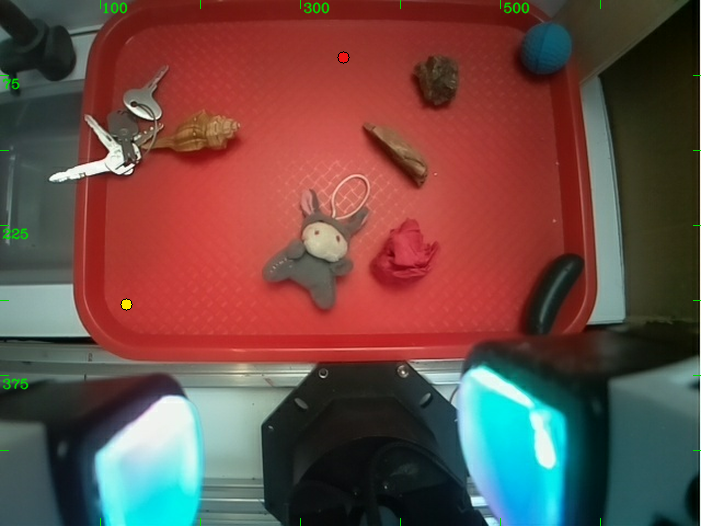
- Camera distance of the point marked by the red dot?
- Around 31cm
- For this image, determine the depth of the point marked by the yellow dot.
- Around 30cm
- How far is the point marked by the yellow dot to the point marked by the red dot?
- Around 28cm
